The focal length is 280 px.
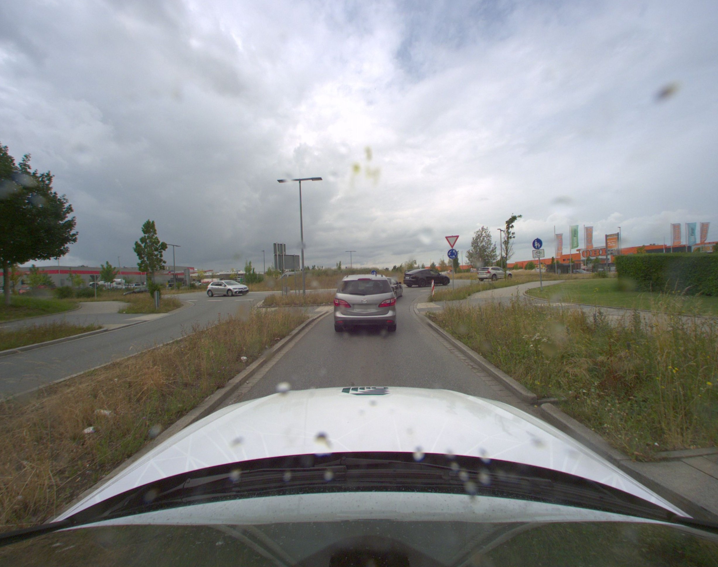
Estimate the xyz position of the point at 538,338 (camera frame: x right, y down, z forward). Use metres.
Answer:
(2.72, 0.82, 4.29)

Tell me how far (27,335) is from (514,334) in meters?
12.8

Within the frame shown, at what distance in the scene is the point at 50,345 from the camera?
8350 millimetres

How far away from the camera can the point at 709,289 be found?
9673 millimetres

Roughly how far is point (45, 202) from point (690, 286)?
95.1 ft

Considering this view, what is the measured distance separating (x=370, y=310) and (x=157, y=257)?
72.6ft

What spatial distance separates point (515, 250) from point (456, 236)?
1136 cm

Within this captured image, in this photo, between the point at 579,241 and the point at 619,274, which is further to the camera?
the point at 579,241

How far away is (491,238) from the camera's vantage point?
62.1 meters

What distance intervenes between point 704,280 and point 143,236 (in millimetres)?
30284

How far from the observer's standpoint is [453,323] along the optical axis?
6.91 meters

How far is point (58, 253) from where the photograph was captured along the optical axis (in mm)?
15665

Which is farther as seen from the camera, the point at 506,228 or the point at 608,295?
the point at 506,228

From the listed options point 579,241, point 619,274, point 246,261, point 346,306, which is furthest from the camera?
point 246,261

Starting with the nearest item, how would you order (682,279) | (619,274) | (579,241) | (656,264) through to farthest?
(682,279)
(656,264)
(619,274)
(579,241)

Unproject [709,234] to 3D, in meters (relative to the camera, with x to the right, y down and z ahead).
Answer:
(69.51, -9.53, 55.58)

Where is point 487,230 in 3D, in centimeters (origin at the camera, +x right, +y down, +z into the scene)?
(2821, -1148, 6180)

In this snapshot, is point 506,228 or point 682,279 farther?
point 506,228

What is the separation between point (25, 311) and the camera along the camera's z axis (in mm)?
14868

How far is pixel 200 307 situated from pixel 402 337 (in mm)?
14649

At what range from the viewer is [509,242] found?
24855mm

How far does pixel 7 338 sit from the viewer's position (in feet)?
25.6

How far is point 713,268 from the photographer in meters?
9.49
